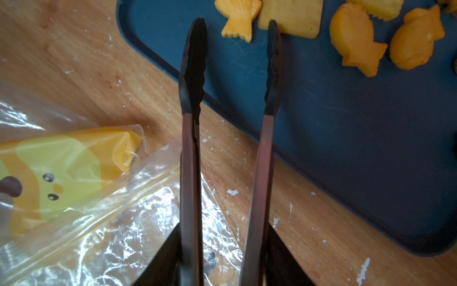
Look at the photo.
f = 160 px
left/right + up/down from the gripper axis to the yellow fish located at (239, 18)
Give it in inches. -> 0.5 inches to the right / 4.5 inches up
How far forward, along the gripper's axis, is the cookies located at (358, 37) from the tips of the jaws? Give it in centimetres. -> 10.2 centimetres
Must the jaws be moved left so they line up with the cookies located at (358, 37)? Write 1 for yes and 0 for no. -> 0
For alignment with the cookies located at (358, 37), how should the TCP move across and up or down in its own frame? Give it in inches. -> 4.6 inches to the right / 3.9 inches up
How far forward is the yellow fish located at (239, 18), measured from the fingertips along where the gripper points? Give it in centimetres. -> 11.4 centimetres
